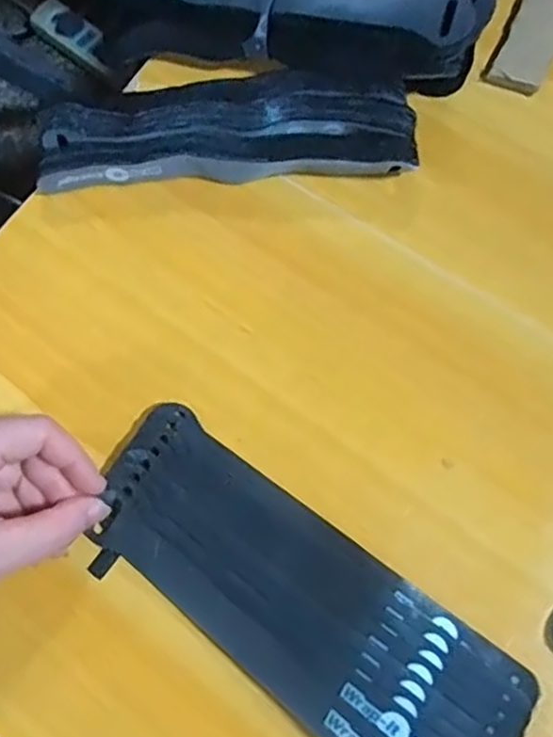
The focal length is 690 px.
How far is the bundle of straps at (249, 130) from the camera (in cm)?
38.0
